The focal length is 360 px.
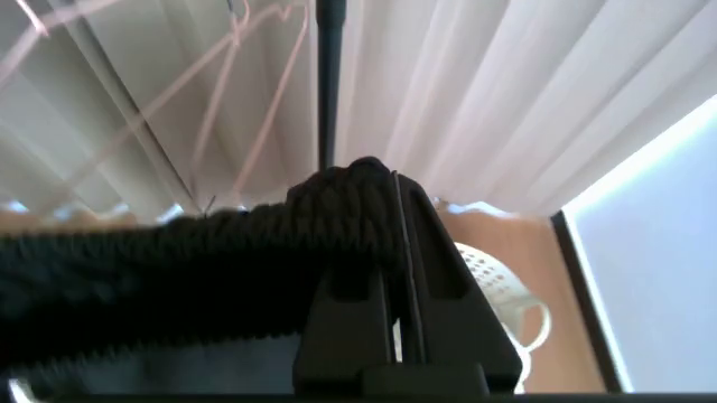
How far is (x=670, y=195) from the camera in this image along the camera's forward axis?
39.50 inches

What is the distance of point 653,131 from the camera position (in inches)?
40.19

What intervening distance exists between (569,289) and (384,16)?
1.26m

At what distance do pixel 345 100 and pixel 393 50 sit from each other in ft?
0.64

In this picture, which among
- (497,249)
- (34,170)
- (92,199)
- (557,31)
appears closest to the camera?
(557,31)

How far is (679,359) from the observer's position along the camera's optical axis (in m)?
0.97

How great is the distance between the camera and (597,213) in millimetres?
1265

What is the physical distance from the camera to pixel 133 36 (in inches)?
26.99

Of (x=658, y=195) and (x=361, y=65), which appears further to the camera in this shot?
(x=658, y=195)

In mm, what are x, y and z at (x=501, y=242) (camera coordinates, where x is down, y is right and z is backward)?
(164, 599, -1486)

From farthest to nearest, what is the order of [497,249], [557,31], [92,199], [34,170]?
1. [497,249]
2. [92,199]
3. [34,170]
4. [557,31]

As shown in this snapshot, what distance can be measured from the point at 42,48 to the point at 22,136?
316 millimetres

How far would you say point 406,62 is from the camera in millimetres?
782

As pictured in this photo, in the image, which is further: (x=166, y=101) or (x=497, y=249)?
(x=497, y=249)

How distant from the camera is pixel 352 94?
907 mm

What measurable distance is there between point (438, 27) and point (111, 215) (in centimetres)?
125.1

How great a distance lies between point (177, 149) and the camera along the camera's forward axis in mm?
968

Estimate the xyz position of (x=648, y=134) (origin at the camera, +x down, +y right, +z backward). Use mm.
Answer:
(-194, 843, -1033)

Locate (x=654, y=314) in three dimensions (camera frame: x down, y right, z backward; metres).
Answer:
(0.325, 0.871, -1.043)

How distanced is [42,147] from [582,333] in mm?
1817

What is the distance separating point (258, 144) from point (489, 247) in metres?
0.99

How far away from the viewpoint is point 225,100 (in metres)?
0.84

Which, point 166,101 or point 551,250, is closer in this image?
point 166,101
